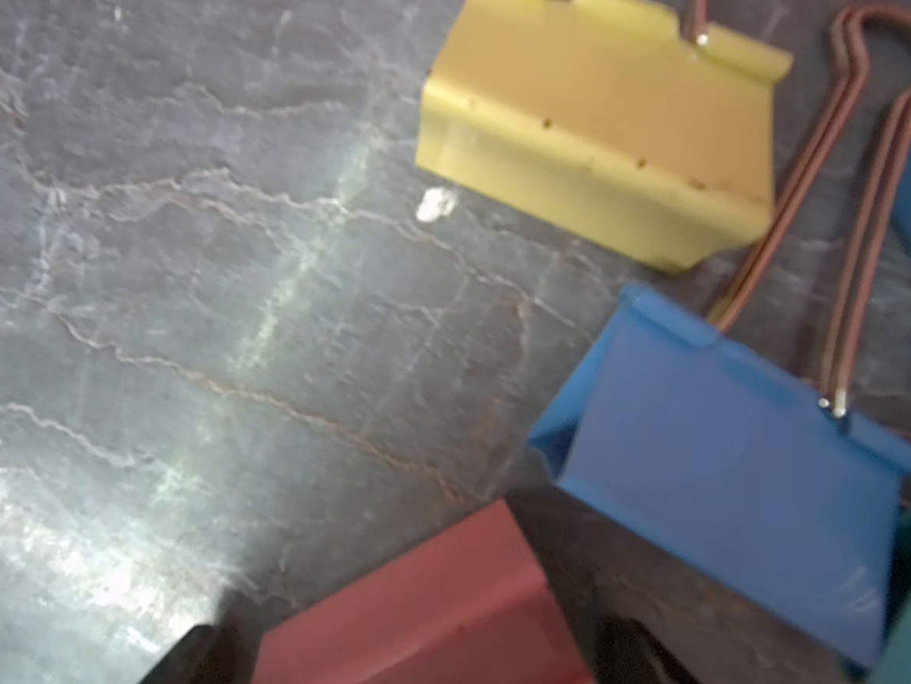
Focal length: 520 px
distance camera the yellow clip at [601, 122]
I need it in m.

around 0.076 metres

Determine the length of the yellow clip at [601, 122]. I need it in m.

around 0.051 metres

